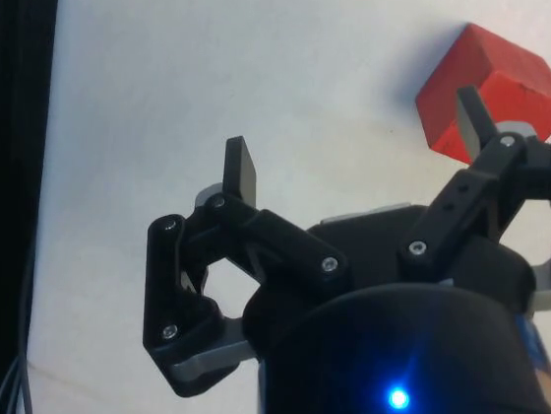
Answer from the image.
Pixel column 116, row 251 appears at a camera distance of 16.5 inches.
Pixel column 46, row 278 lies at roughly 17.2 inches from the camera.
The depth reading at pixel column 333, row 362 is 4.4 inches.
